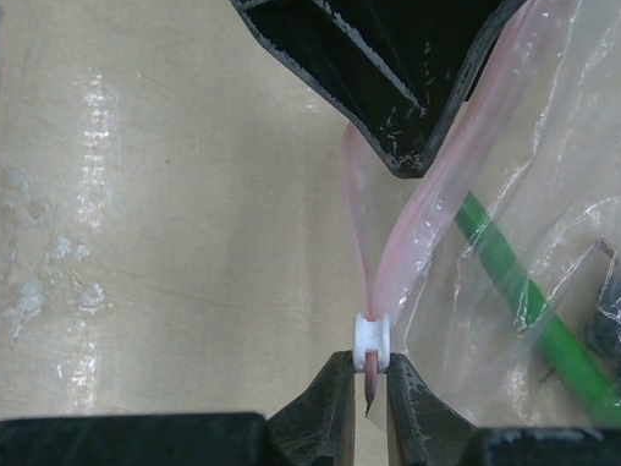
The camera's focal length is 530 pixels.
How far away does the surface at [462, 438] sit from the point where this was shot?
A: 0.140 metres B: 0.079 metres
B
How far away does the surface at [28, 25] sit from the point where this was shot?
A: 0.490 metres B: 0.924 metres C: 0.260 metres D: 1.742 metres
C
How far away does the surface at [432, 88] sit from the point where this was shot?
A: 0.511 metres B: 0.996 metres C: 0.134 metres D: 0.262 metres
C
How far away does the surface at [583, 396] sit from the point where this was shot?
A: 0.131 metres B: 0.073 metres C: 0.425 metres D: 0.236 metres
D
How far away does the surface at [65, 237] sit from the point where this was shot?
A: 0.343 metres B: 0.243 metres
B
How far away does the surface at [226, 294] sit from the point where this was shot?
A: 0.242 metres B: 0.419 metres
A
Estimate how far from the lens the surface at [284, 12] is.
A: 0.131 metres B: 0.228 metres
A
